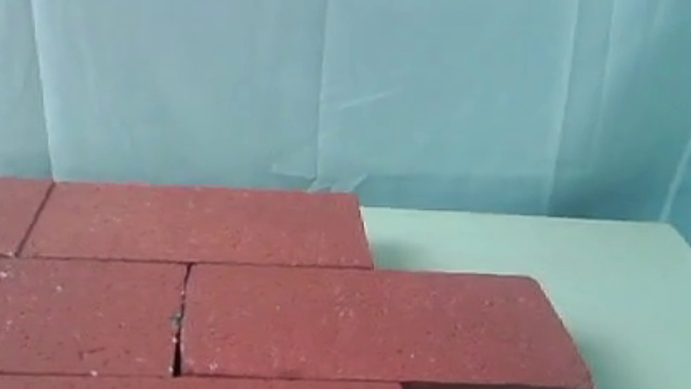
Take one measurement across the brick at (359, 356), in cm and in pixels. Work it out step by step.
Actual size ≈ 23.1 cm
Edges: (183, 349), (585, 366)
Size in the image = √((585 − 183)² + (366 − 349)²) = 402 px
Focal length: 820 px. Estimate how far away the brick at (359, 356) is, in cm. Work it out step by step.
Depth = focal length × actual size / size in the image = 820 × 23.1 / 402 = 47.1 cm
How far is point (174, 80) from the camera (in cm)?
72.5
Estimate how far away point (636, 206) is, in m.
0.769
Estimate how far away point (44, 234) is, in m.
0.571
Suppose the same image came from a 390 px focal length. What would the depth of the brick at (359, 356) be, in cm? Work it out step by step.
Depth = focal length × actual size / size in the image = 390 × 23.1 / 402 = 22.4 cm
